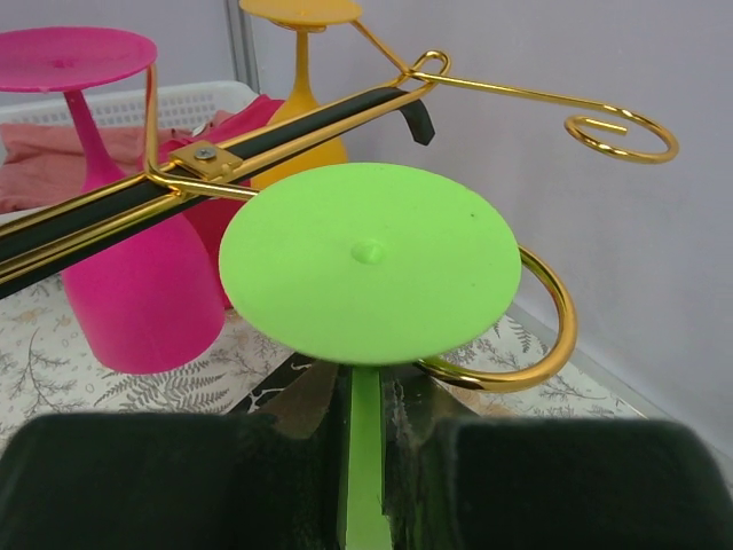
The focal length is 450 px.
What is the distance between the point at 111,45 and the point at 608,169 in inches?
14.19

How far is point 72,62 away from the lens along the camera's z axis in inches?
6.96

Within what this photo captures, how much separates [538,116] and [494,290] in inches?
13.96

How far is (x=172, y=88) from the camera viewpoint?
62.2 centimetres

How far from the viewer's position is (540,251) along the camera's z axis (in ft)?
1.53

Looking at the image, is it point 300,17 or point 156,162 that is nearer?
point 156,162

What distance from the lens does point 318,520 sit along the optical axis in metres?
0.07

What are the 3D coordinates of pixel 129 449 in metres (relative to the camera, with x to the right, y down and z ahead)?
(-0.018, 0.013, 0.033)

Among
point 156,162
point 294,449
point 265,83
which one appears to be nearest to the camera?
point 294,449

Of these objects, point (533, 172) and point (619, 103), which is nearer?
point (619, 103)

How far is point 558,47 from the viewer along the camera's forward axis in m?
0.36

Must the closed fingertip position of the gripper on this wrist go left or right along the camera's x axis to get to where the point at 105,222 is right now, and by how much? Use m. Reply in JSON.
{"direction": "left", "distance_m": 0.077}

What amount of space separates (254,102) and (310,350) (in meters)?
0.56

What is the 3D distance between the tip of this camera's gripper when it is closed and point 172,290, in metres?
0.15

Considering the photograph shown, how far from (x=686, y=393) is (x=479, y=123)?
1.054 feet

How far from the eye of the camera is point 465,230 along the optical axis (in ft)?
0.39

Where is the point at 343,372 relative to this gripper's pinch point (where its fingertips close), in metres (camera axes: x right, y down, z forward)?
(-0.006, 0.003, -0.046)

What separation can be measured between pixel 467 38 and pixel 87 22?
0.52 meters

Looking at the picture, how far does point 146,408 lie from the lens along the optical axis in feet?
1.26

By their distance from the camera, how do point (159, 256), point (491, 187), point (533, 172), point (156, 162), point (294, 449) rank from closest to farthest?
point (294, 449), point (156, 162), point (159, 256), point (533, 172), point (491, 187)

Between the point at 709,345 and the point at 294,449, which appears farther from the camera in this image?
the point at 709,345

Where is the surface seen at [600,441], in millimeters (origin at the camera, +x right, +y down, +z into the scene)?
(17, 12, 33)

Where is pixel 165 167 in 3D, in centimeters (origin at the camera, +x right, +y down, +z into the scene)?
(-6.9, -3.8, 14.9)

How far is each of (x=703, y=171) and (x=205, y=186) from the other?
34.6 cm

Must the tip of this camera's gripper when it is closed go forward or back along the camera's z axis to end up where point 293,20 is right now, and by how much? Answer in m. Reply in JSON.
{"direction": "forward", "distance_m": 0.097}

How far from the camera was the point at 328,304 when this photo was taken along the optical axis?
0.10 meters

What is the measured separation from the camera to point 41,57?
0.18 metres
